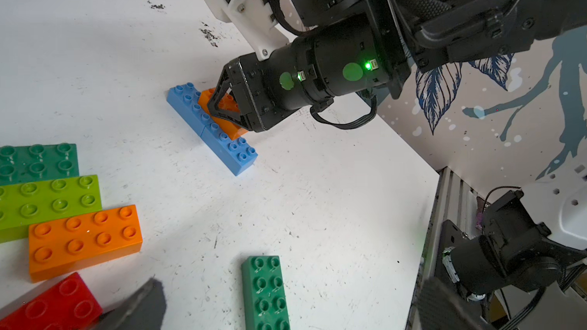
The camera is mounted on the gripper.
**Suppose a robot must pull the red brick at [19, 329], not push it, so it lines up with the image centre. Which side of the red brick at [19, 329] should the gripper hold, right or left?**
right

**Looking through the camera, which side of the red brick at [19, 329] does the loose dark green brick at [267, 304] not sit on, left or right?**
left

